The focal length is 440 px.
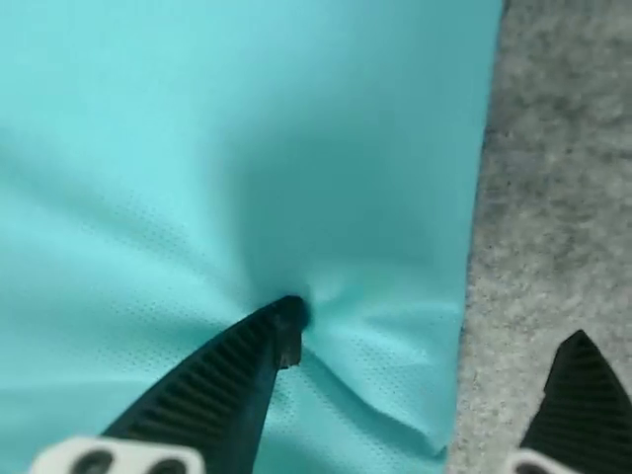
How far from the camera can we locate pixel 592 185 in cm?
10.9

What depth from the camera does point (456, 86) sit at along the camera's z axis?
0.100 meters

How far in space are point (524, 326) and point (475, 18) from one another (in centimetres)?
8.4

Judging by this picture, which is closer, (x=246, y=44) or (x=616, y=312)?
(x=246, y=44)

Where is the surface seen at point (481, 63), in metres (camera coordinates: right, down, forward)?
(0.034, -0.038, 0.097)

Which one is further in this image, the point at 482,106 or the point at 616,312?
the point at 616,312

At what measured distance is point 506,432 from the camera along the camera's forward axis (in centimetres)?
15.2

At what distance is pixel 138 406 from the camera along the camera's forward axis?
84 mm

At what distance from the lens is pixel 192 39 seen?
0.341 feet

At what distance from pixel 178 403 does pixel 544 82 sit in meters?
0.101

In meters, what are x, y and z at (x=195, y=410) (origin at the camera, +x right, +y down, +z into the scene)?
(-0.026, 0.034, 0.087)

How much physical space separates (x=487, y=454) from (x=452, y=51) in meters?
0.134

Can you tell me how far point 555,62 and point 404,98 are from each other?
32mm

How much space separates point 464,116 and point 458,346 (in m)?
0.066

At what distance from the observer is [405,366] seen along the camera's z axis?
0.431ft

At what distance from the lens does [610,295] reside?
12.5cm

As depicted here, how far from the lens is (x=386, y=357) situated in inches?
5.14

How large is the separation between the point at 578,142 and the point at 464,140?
2.6 cm

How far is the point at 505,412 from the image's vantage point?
147mm

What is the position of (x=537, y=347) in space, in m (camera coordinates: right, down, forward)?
(0.063, 0.033, 0.133)

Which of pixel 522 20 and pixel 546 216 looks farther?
pixel 546 216
